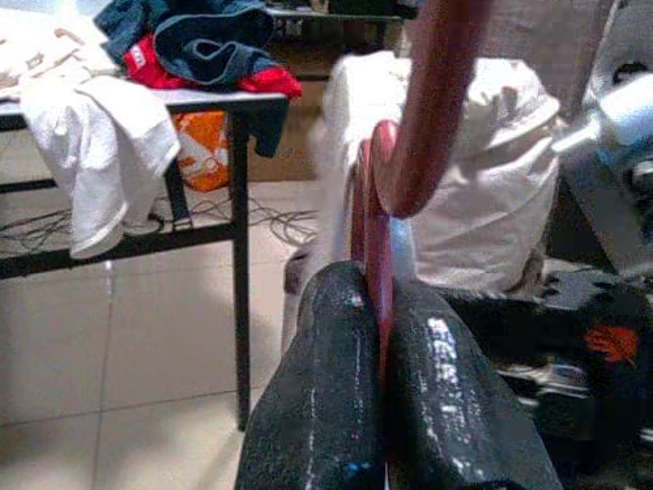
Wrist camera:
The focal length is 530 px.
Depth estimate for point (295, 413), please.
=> 62mm
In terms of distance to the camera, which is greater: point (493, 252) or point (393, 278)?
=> point (493, 252)
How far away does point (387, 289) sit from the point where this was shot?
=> 81mm
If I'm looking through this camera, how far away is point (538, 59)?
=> 1029mm
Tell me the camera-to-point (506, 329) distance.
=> 139mm
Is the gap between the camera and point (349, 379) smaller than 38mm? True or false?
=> false
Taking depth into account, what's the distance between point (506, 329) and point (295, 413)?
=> 93mm
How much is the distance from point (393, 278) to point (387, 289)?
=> 5mm
